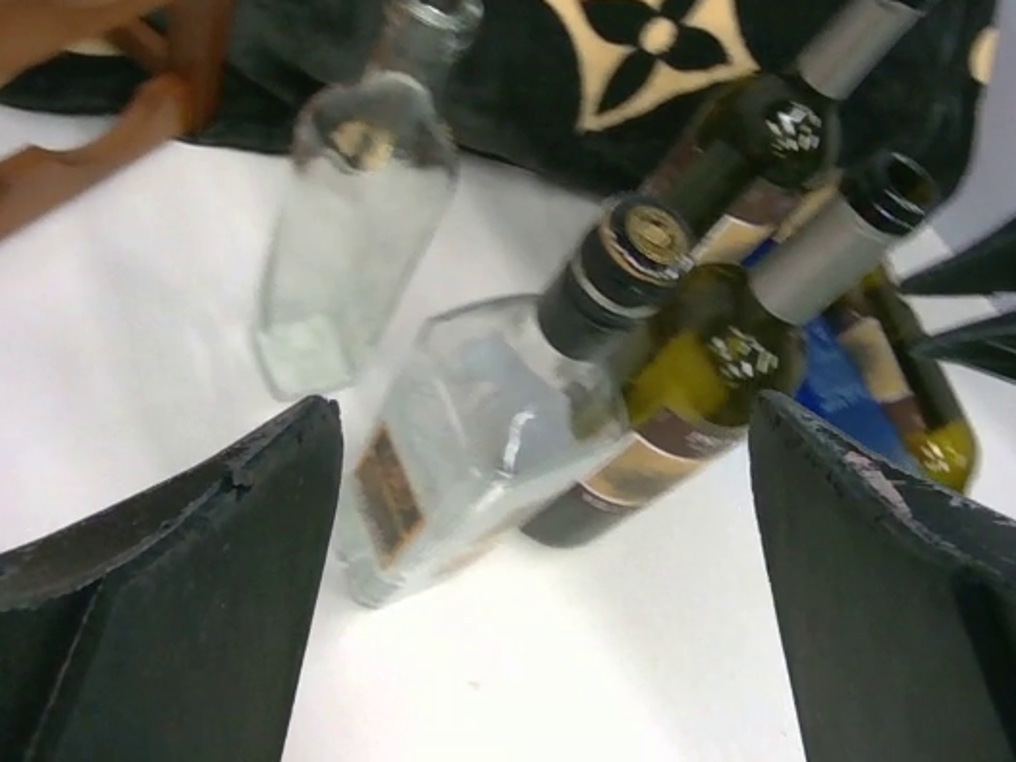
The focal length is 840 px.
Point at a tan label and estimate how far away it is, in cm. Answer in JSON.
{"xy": [394, 519], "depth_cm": 33.8}
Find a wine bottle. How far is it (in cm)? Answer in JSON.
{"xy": [729, 342], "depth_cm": 32.5}
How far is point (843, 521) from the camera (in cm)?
9.9
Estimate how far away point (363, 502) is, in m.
0.36
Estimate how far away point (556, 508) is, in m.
0.43
